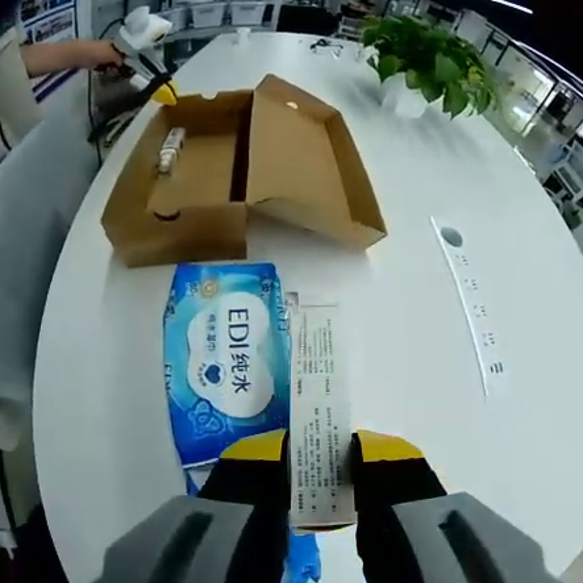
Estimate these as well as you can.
| the white printed leaflet width estimate (inches) | 1.0 |
| the white printed leaflet or the counter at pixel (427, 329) nearer camera | white printed leaflet |
